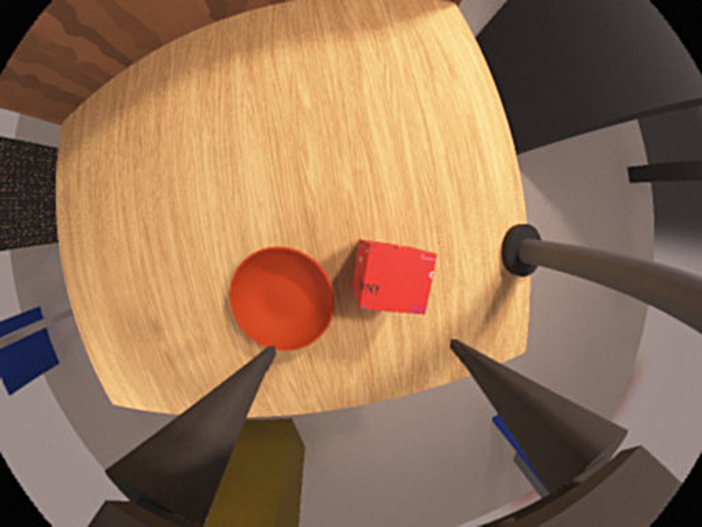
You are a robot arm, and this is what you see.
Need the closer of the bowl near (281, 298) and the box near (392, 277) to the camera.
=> The box, it seems.
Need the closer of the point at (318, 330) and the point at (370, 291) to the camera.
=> The point at (370, 291), it seems.
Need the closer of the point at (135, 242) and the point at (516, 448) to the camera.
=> The point at (135, 242), it seems.
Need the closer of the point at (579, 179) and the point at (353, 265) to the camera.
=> The point at (353, 265), it seems.
